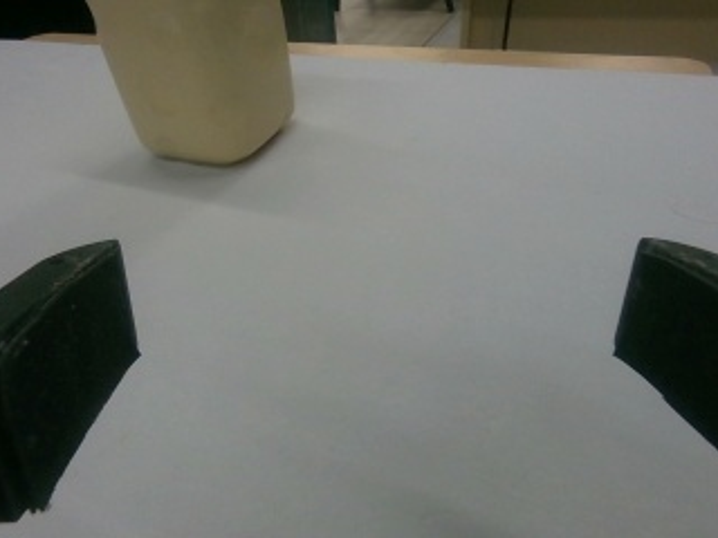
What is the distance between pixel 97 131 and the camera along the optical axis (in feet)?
1.132

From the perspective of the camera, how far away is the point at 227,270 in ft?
0.699

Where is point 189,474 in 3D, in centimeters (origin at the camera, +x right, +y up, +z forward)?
(-5.0, -6.1, 14.1)

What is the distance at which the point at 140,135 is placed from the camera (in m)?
0.289

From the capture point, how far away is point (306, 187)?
262 mm

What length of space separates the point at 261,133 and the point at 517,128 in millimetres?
152

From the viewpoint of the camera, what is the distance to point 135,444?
0.490 ft

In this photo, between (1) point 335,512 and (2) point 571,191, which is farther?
(2) point 571,191

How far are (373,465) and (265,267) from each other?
0.103 metres

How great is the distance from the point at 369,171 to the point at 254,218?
0.069 meters

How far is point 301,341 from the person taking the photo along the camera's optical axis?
17.7 cm

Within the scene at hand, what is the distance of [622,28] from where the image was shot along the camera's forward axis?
129.6 cm

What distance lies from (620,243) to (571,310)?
49 millimetres

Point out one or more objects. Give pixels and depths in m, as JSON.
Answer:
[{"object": "cup", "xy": [203, 77], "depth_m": 0.246}]

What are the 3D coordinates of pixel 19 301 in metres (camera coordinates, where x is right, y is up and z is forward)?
(-0.046, -0.004, 0.064)

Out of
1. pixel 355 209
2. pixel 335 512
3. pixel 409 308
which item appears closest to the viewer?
pixel 335 512

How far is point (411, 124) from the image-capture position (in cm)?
31.1

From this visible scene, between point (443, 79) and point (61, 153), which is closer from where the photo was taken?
point (61, 153)
